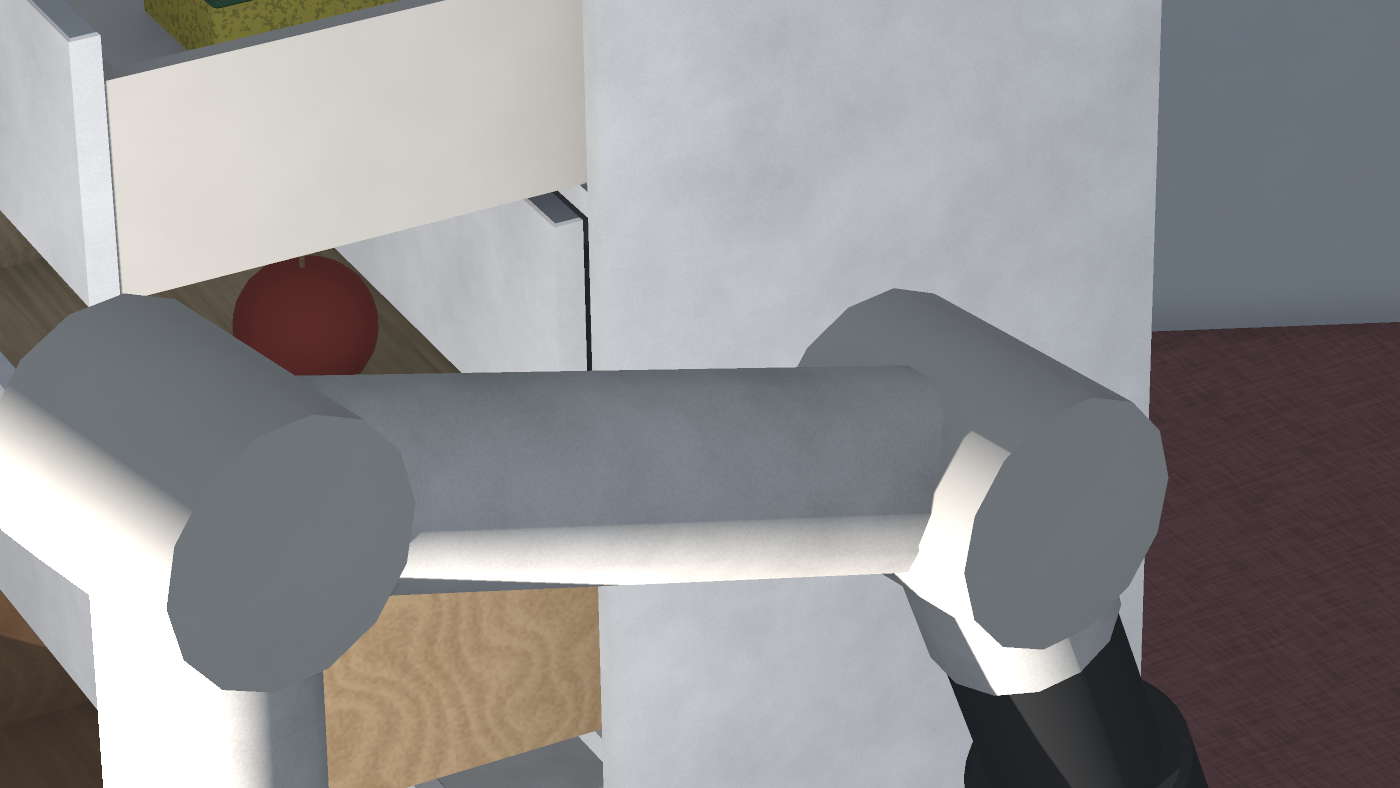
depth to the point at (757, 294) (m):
2.08
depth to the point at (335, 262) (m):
2.38
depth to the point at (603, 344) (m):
2.05
